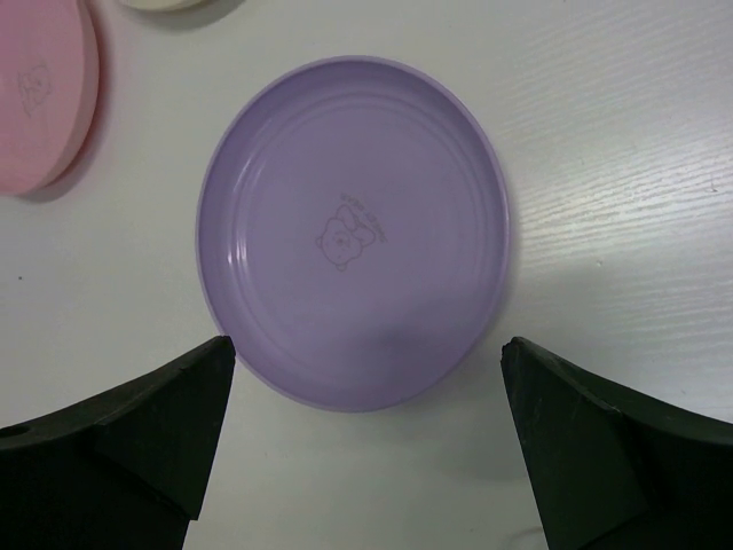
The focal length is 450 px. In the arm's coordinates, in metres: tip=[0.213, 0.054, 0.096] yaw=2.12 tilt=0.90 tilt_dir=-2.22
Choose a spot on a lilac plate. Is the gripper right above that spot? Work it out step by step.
Lilac plate: pixel (352, 229)
Going straight down, the gripper lands at: (453, 312)
Offset right in the picture ≈ -0.062 m
Offset up in the picture ≈ 0.048 m
Picture right, in the arm's axes = (cos(yaw), sin(yaw)) = (cos(2.12), sin(2.12)) = (-0.522, 0.853)
Picture up, in the arm's axes = (-sin(yaw), cos(yaw)) = (-0.853, -0.522)
Move = offset right × picture right + offset up × picture up = -0.062 × (-0.522, 0.853) + 0.048 × (-0.853, -0.522) = (-0.009, -0.078) m
Goal = tip + move = (0.213, 0.054) + (-0.009, -0.078) = (0.204, -0.024) m
Length of the move = √((-0.009)² + (-0.078)²) = 0.079 m
Lined up (within 0.02 m)? 0.079 ≥ 0.02, so no
